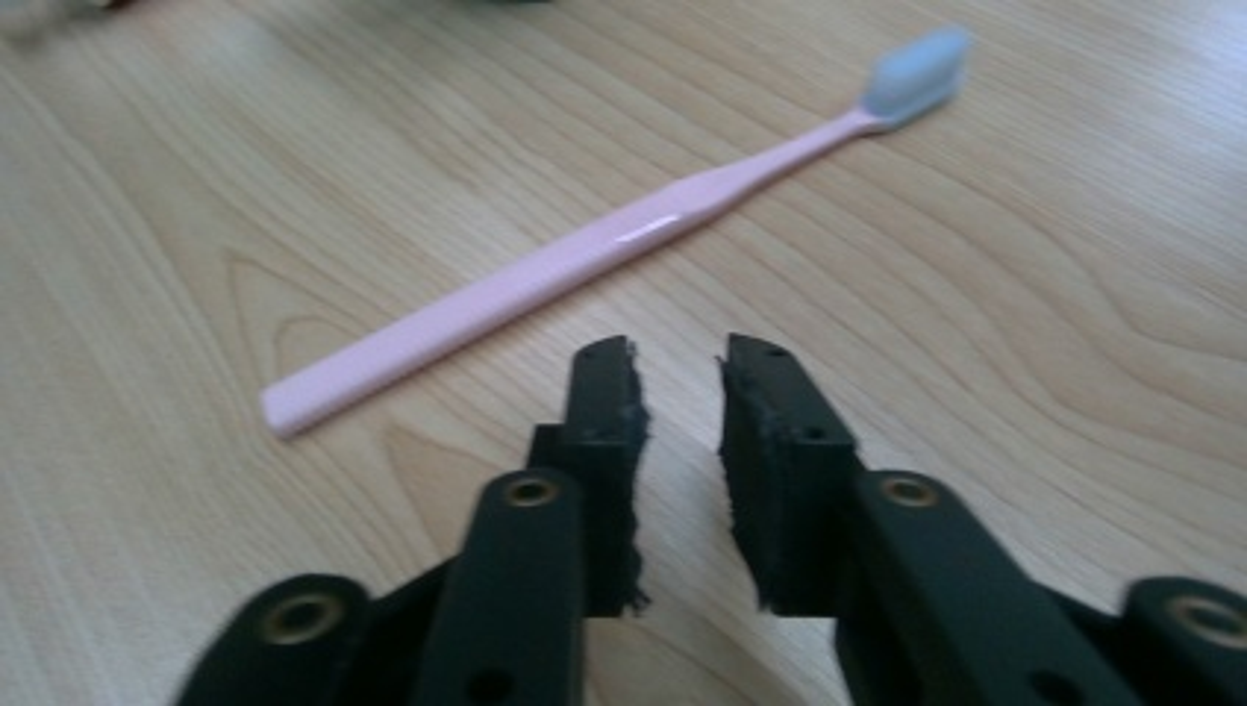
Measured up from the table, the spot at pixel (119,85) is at zero millimetres.
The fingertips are twenty-three millimetres off the table.
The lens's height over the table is one hundred twenty-seven millimetres.
